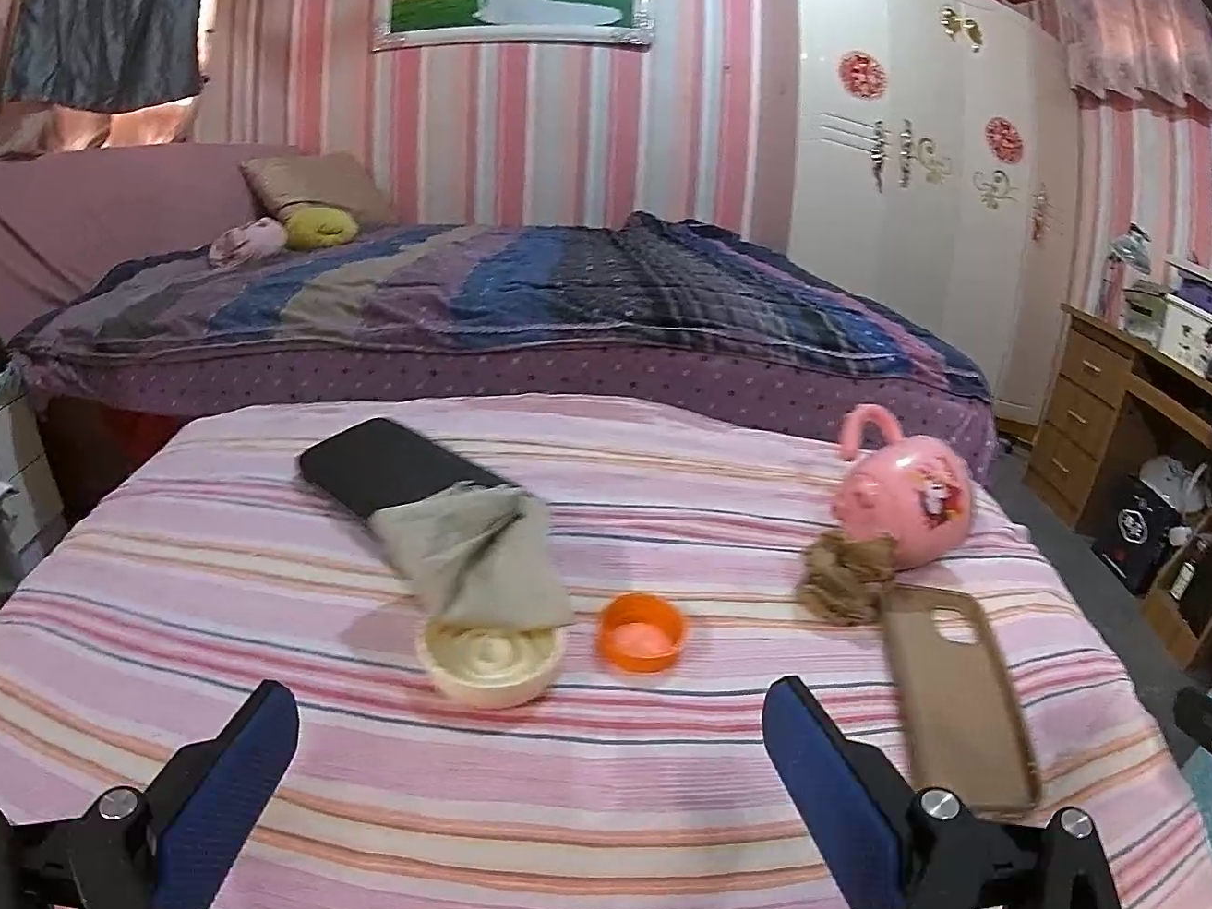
1. The grey cloth seen at x=473, y=557 stays where it is. Does the brown phone case seen at x=960, y=707 need to be moved left or right to reach it?
left
2. Which horizontal direction in the frame leads the pink cartoon mug to the grey cloth seen at x=473, y=557?
left
3. Is the grey cloth seen at x=473, y=557 too wide to go between the gripper's fingers at their full opening of 9.1cm? Write 1 for yes and 0 for no.
0
4. Relative to the photo, should the grey cloth seen at x=473, y=557 be pushed down or up so it arrives at the brown phone case seen at x=960, y=707?
down
5. In image coordinates, must the brown phone case seen at x=960, y=707 move up or down to reach the pink cartoon mug?
up
